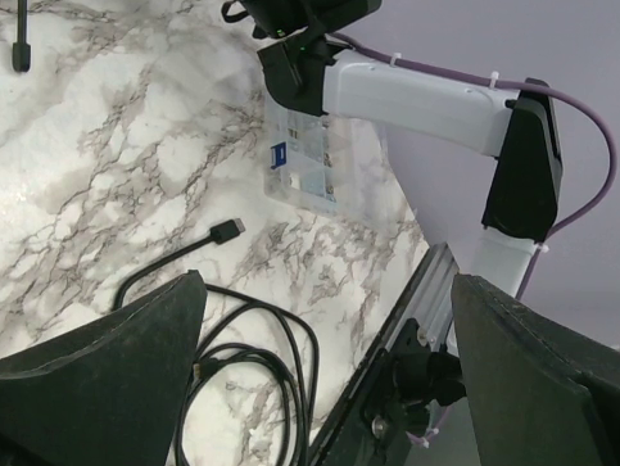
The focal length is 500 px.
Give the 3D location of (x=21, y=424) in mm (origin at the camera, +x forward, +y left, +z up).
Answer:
(68, 37, -25)

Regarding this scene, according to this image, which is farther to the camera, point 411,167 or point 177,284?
point 411,167

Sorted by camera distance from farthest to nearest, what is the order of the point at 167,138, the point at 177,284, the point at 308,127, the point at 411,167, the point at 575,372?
the point at 411,167
the point at 308,127
the point at 167,138
the point at 177,284
the point at 575,372

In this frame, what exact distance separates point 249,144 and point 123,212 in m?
0.188

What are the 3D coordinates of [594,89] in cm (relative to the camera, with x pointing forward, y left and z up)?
(66.9, -40.1, 20.3)

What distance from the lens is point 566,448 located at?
7.1 cm

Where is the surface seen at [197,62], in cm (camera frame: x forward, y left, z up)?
(55.6, 12.2, 18.6)

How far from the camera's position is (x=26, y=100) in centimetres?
40.8

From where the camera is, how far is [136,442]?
10.4 cm

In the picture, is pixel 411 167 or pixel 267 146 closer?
pixel 267 146

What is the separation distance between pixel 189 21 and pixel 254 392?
405mm

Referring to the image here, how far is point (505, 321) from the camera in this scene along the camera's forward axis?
100mm

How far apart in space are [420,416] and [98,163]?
0.528m

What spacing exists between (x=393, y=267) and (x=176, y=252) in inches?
15.41

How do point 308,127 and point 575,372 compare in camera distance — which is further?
point 308,127

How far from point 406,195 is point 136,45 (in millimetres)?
533

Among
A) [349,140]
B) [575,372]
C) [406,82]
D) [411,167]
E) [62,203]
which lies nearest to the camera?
[575,372]

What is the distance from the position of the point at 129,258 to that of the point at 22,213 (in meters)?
0.088

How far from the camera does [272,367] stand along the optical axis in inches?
20.88

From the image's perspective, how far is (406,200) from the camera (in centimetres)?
85.3

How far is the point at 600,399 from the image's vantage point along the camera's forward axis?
6.1 cm

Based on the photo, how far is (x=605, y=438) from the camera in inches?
2.36

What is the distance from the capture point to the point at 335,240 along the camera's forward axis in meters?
0.674
